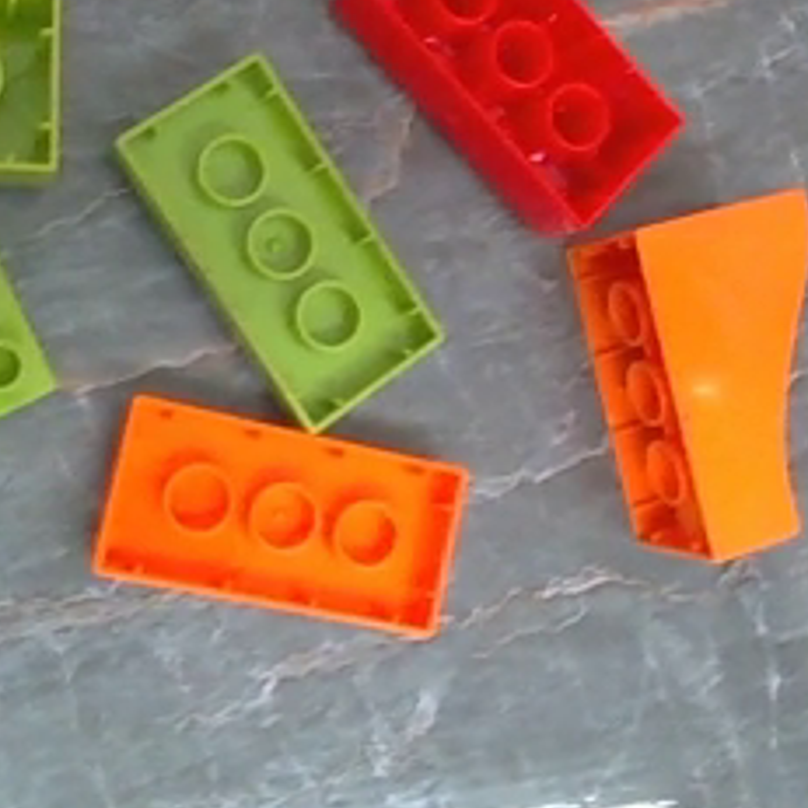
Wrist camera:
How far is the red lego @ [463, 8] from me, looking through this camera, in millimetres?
About 262 millimetres from the camera.
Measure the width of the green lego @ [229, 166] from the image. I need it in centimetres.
Around 3.1 centimetres, I'd say.
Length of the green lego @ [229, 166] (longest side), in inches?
It's about 2.5 inches long.
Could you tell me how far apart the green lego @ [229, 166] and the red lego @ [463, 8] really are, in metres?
I'd say 0.054 metres.
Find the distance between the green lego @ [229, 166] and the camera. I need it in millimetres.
Maybe 252 millimetres.
